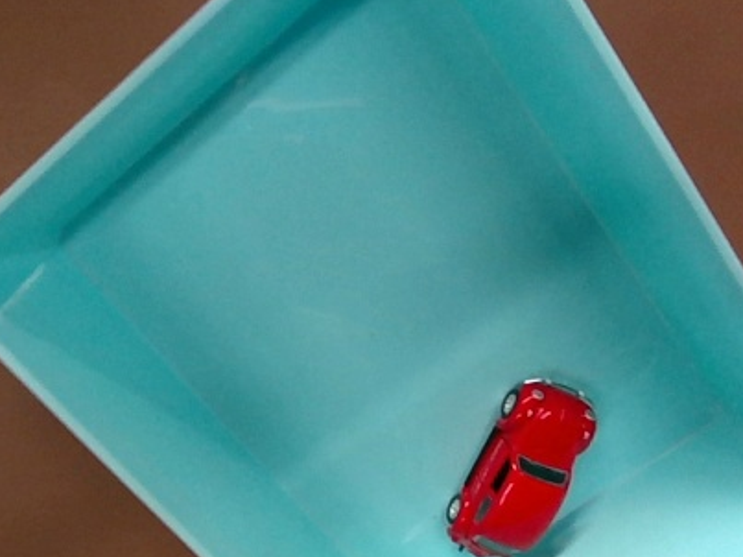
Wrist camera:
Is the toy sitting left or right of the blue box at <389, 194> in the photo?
Right
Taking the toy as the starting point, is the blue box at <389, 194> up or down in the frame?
Up
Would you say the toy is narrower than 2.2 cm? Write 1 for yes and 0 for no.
0
